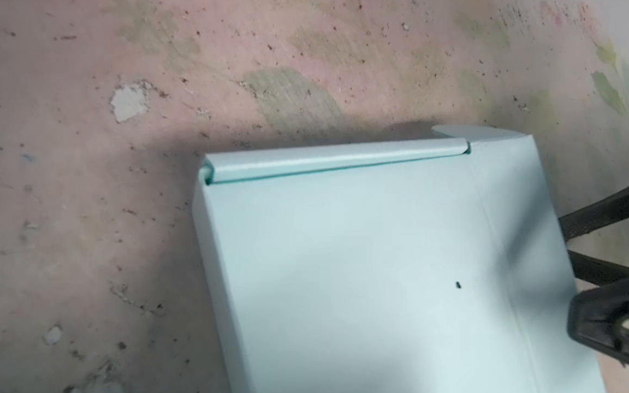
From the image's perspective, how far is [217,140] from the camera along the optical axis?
15.3 cm

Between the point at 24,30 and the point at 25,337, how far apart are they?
0.298 feet

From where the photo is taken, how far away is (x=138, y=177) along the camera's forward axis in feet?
0.46

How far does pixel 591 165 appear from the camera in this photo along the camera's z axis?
0.26m

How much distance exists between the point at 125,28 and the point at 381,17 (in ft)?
0.40

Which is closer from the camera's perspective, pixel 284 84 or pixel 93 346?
pixel 93 346

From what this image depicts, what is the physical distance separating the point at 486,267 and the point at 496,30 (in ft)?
0.62

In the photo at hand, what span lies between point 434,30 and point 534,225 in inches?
5.16

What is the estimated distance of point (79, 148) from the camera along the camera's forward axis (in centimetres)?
13.5

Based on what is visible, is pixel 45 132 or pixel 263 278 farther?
pixel 45 132

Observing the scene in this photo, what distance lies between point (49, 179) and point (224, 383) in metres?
0.08

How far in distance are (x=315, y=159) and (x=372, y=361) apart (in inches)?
2.35

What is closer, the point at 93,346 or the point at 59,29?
the point at 93,346

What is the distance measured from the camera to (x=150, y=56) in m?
0.15

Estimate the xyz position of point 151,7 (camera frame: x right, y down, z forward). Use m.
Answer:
(-0.060, -0.065, 0.159)

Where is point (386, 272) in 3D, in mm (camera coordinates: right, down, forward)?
(24, 24, 115)

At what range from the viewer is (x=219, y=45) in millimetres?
165

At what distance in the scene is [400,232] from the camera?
0.12m

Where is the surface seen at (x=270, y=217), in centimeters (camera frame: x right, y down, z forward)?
(-1.2, 0.6, 10.7)

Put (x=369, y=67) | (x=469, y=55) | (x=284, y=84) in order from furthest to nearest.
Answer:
(x=469, y=55) > (x=369, y=67) > (x=284, y=84)

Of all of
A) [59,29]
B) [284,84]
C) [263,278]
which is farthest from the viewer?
[284,84]

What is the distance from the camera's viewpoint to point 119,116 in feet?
0.47

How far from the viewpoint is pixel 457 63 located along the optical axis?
224 mm
